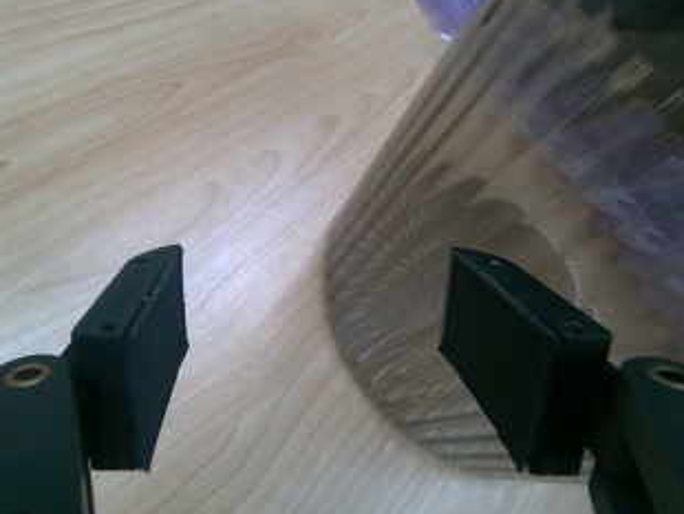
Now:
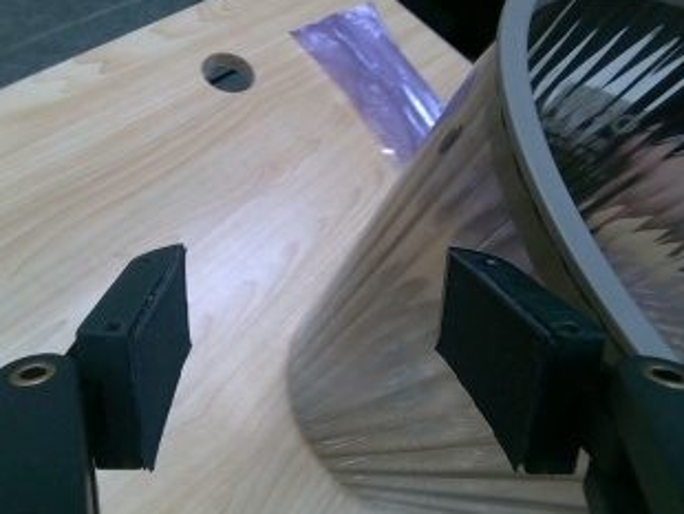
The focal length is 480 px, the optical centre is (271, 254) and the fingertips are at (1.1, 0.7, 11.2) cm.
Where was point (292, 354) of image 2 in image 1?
[328, 252]
